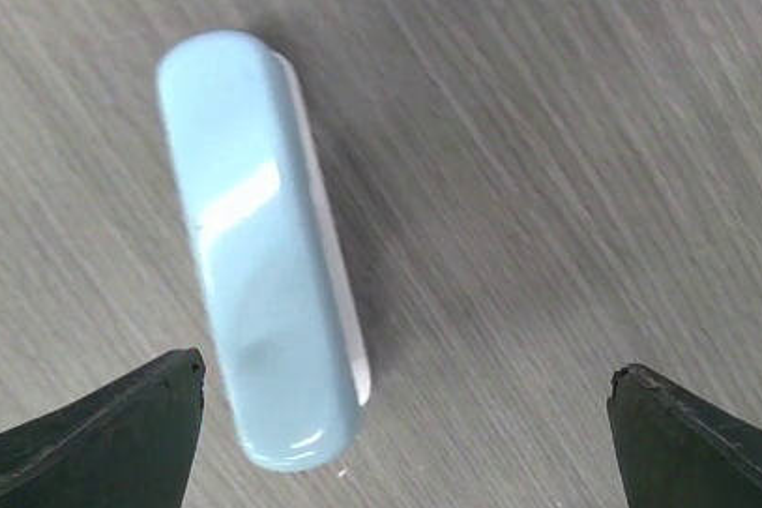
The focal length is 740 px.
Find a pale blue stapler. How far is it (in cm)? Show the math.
Position in the image: (283, 315)
Endpoints: (211, 32), (318, 463)
Size in the image = √((318 − 211)² + (463 − 32)²) = 444 px
Physical size ≈ 10.1 cm
Distance from the camera = focal length × physical size ÷ size in the image = 740 × 10.1 ÷ 444 = 16.8 cm
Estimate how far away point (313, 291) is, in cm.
16.8
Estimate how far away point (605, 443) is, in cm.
22.3
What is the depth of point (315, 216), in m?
0.171
